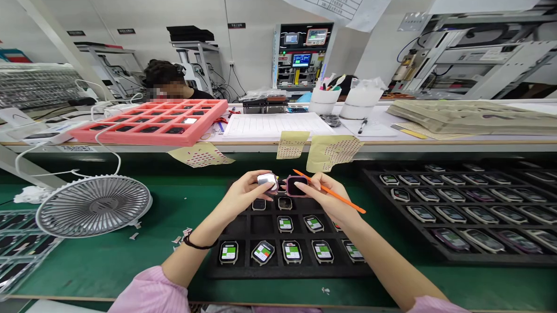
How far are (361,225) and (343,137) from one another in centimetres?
23.8

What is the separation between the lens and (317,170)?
1.579 ft

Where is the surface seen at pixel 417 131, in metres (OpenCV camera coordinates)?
(0.377, -0.092, 0.473)

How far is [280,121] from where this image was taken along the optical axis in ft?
1.576

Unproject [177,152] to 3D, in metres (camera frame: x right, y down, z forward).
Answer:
(-0.282, -0.014, 0.382)

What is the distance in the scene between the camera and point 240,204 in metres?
0.240

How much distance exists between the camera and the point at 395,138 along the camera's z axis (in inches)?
16.98

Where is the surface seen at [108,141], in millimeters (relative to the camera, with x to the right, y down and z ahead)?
(-410, -49, 302)

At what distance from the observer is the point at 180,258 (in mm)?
217

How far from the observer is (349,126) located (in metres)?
0.476

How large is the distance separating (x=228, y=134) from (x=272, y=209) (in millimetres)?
306

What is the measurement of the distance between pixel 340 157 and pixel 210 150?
364 millimetres

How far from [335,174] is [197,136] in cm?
51.5

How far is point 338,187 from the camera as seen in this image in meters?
0.271

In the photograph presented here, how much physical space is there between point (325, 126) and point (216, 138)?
1.015ft

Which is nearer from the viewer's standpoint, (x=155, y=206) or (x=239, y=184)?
(x=239, y=184)

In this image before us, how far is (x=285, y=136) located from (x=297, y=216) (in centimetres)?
28.5

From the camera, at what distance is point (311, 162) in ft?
1.492

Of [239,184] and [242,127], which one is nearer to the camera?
[239,184]

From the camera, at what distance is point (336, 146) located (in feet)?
1.338
